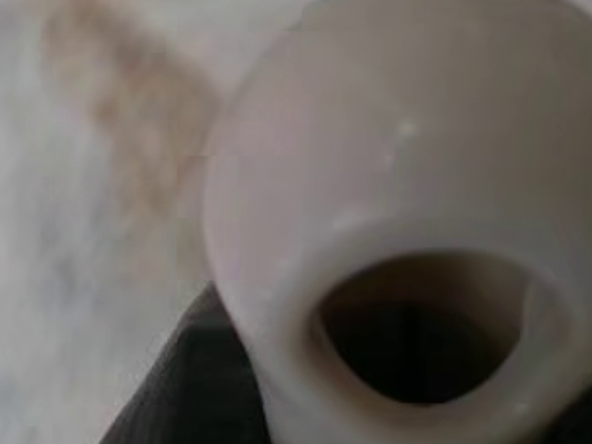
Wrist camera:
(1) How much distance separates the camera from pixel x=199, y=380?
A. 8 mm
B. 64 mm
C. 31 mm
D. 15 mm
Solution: B
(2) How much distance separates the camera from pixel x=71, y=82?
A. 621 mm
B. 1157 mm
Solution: A
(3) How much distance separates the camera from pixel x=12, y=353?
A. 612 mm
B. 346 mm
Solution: A
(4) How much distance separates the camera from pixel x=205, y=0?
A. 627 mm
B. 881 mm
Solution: A
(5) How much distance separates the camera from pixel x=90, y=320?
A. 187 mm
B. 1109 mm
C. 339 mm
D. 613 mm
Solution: D
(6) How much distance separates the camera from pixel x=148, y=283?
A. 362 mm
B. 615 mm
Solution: B
